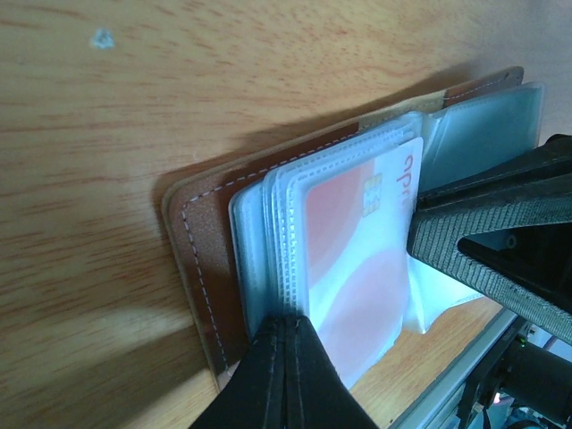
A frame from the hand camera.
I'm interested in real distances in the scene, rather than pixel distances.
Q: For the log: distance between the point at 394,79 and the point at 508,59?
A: 3.8 in.
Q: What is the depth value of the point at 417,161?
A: 4.3 in.
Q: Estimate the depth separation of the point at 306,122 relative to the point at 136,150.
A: 1.0 in.
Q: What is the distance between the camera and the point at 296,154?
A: 3.4 in.
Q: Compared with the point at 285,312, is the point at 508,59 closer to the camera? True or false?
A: False.
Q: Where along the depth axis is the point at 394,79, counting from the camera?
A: 4.2 in.
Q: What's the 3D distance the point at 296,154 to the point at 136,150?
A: 1.5 in.
